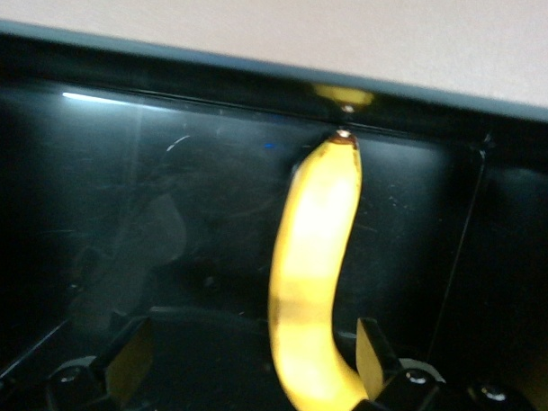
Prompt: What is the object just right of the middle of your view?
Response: a banana

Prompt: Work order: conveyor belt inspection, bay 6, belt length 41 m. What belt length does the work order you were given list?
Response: The work order lists a belt length of 41 m.

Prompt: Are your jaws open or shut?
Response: My jaws are open.

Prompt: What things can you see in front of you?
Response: a banana and a shiny black tray

Prompt: How much more distant from the viewpoint is the spot at (453, 307) than the spot at (471, 134) (cm)?
Response: 4.0 cm

Prompt: how much further back is the tray floor near (121, 210) compared to the banana near (314, 274)
[cm]
Response: 3.7 cm

Prompt: Distance of the spot at (33, 160) from the lens (cm)?
Response: 20.9 cm

